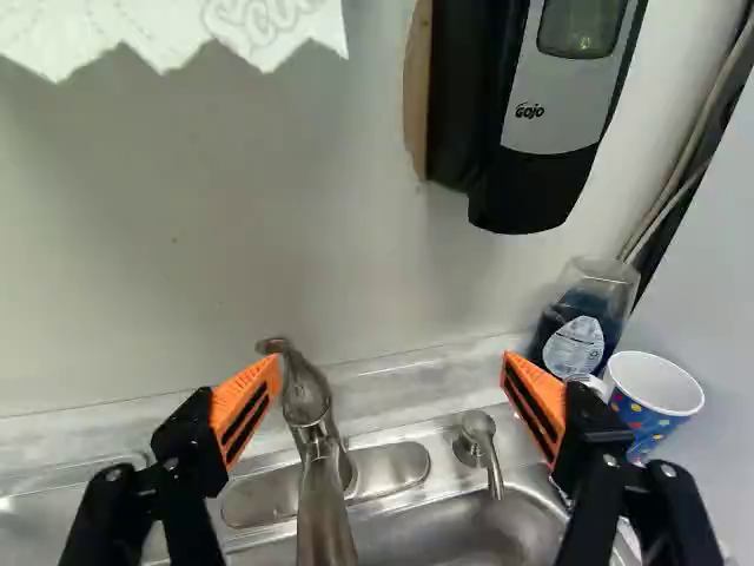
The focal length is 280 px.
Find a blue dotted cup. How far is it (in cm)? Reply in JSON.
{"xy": [656, 395], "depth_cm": 29.1}
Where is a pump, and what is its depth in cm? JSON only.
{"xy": [477, 441], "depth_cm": 34.5}
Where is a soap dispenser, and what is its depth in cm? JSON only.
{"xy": [548, 130], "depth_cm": 18.3}
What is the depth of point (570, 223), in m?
0.338
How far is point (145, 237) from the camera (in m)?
0.254
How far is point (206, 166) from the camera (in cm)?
23.4
